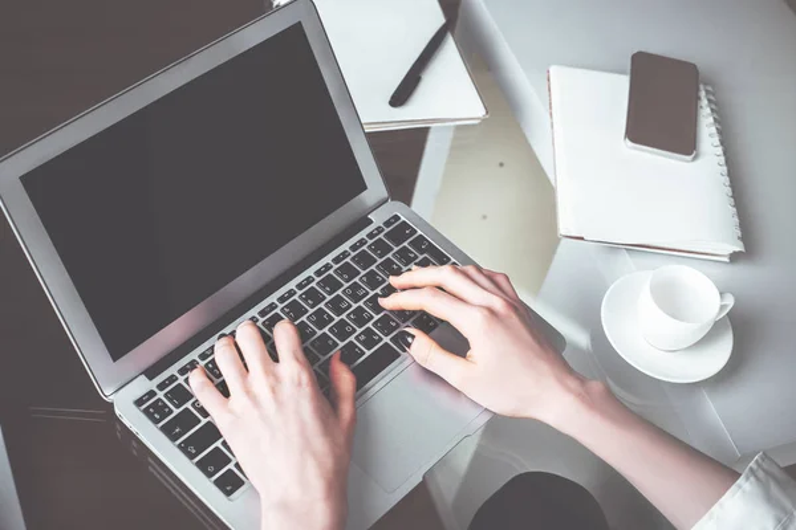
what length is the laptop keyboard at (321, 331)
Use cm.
26.9 cm, roughly.

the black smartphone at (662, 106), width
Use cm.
Probably around 6.4 cm.

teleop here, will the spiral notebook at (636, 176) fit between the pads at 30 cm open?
Yep

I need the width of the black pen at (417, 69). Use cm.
Roughly 1.2 cm.

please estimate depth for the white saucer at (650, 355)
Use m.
Approximately 0.946 m.

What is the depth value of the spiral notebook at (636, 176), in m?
It's 1.012 m away.

